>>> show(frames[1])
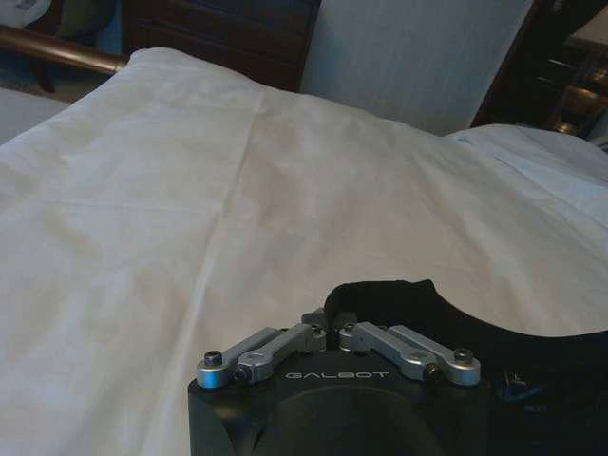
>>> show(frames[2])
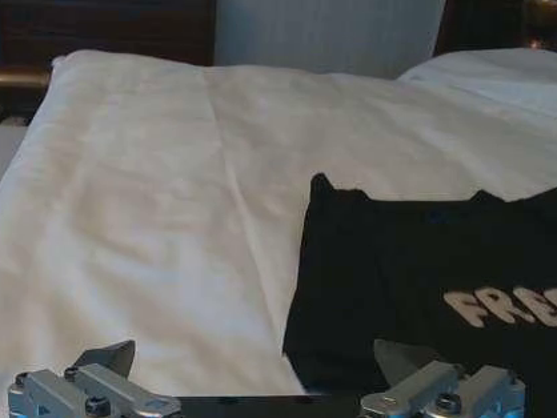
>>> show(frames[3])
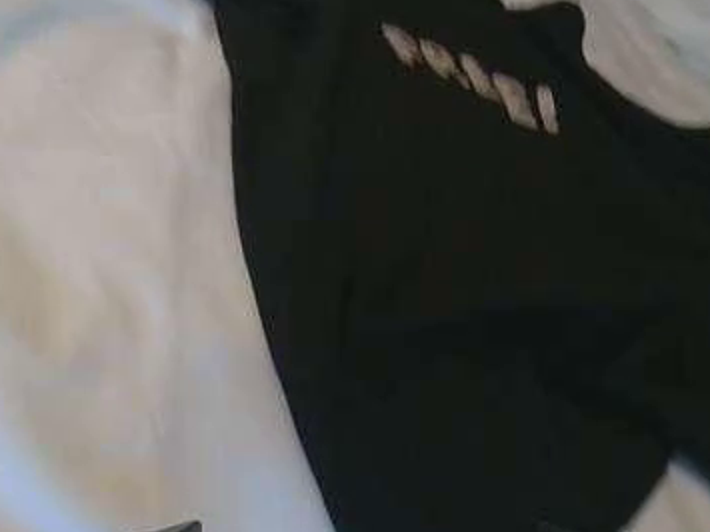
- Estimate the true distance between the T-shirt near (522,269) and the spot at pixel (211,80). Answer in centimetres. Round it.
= 18
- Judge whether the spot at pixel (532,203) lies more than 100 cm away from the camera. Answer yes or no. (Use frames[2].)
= No.
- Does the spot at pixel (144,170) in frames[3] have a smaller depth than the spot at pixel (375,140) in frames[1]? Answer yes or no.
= Yes.
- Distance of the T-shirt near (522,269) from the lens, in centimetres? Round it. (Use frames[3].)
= 39
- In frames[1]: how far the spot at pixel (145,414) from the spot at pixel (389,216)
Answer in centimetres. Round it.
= 42
